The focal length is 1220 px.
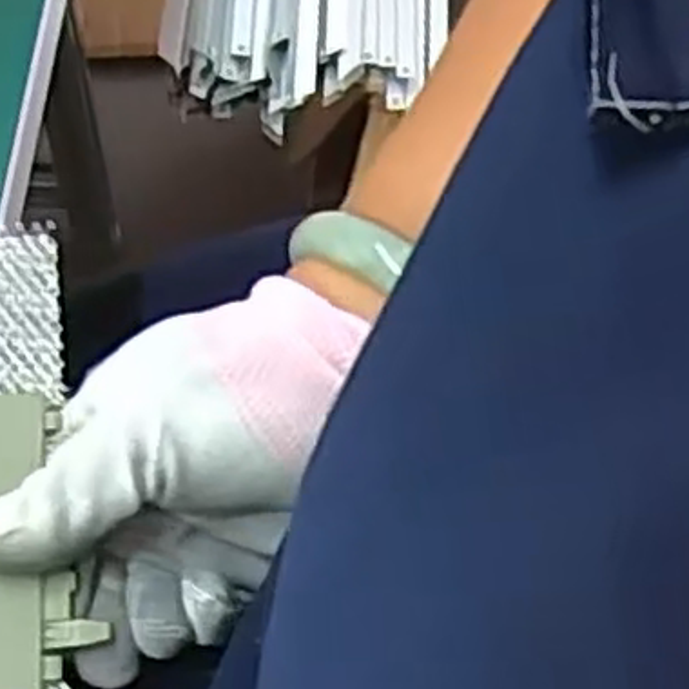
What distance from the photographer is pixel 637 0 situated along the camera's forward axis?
0.603 feet

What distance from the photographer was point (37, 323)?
35.7 cm

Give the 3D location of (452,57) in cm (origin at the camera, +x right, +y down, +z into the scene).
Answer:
(2.9, -8.1, 34.5)

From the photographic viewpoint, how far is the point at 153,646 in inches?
12.27

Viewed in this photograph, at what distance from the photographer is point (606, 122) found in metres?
0.17

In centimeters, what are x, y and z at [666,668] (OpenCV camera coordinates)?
(3.6, 3.6, 14.6)

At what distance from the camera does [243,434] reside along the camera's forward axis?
306 mm

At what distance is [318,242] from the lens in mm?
329

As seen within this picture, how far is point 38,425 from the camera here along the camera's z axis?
33.8cm

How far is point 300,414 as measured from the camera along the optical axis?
30.9 centimetres

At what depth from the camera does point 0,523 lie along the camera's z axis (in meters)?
0.30

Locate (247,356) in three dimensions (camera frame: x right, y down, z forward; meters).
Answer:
(-0.025, 0.003, 0.312)
